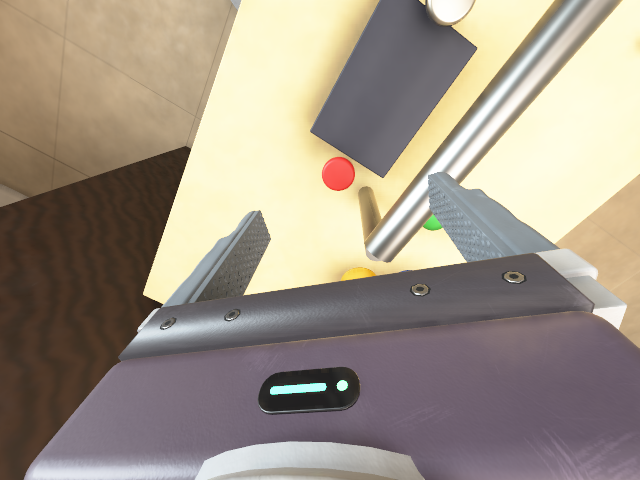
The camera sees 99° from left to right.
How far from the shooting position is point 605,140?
35.3 centimetres

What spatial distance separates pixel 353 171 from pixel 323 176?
36 mm

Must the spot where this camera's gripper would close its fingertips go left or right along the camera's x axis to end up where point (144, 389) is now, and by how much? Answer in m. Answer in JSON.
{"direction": "left", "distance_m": 0.054}

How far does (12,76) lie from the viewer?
116.7cm

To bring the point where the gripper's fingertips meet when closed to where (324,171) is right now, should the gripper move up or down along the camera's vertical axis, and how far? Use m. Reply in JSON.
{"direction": "up", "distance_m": 0.061}

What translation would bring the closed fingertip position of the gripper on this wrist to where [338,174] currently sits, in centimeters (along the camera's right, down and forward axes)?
(0.7, -5.7, 13.9)

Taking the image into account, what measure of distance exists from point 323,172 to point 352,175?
1.36 inches

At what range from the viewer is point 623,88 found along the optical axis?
0.325 meters

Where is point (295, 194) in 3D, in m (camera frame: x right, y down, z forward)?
(-0.038, -0.070, 0.421)

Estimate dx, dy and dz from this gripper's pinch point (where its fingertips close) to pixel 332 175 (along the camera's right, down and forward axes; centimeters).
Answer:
(-0.1, -5.6, 14.1)

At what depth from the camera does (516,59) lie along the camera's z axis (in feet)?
0.587

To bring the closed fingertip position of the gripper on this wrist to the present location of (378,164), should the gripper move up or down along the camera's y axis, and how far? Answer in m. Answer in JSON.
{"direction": "up", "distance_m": 0.074}

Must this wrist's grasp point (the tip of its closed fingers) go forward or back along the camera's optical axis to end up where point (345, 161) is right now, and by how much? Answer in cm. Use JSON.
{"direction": "forward", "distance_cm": 13.2}

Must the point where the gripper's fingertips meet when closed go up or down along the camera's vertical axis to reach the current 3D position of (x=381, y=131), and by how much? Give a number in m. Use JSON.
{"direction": "up", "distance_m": 0.108}

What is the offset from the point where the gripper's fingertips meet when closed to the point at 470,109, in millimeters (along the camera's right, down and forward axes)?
(95, -75, 15)

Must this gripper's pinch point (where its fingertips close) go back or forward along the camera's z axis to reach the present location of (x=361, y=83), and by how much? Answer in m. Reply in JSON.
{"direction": "forward", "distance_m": 0.117}

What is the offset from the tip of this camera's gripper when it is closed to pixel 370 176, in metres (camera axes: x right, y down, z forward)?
(0.059, -0.072, 0.215)

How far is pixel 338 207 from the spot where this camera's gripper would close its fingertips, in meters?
0.244

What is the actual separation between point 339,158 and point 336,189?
0.121 feet

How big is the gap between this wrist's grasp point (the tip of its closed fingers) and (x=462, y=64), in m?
0.235
